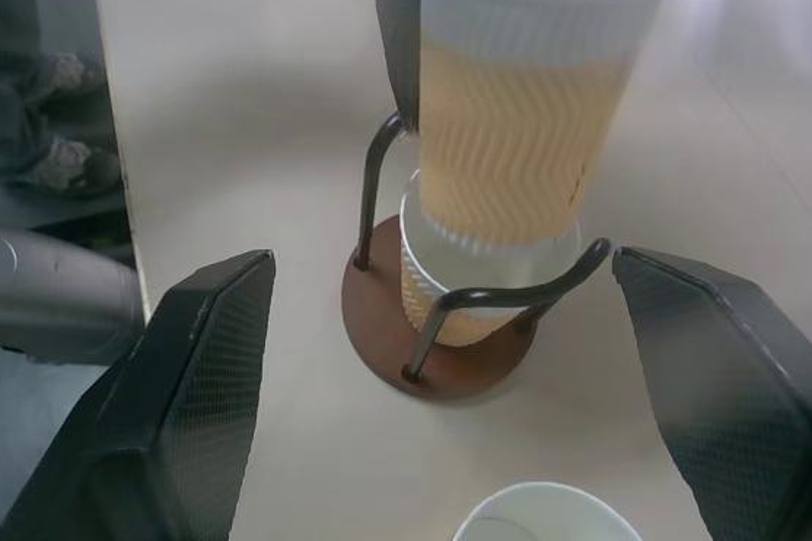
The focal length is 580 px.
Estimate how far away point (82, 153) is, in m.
1.125
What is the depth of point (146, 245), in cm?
31.4
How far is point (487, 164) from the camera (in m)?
0.166
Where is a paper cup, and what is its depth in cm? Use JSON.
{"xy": [529, 47], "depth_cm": 14.0}
